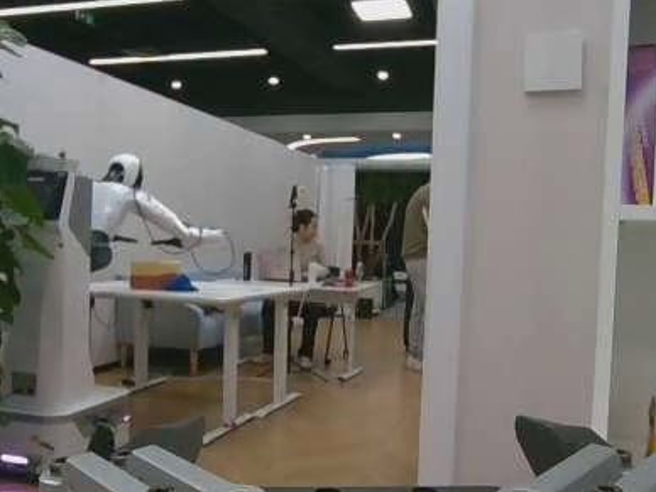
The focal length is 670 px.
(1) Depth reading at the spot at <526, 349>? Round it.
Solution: 1.1 metres
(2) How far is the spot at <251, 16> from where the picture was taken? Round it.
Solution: 7.3 metres
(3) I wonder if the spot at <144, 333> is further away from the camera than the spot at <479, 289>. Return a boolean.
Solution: True
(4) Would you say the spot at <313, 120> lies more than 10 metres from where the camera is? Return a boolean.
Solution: False
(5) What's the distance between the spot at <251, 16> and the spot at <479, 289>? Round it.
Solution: 6.7 metres
